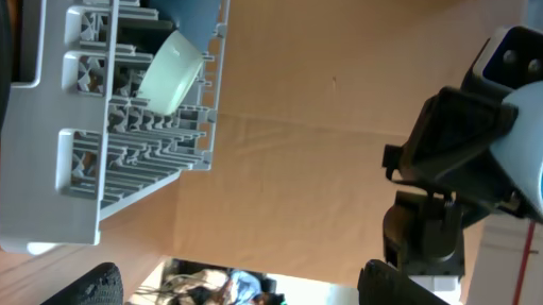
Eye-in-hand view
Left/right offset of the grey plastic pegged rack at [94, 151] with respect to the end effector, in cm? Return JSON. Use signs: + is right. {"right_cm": -14.2}
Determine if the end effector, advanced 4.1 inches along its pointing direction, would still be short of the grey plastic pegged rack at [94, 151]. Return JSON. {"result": true}
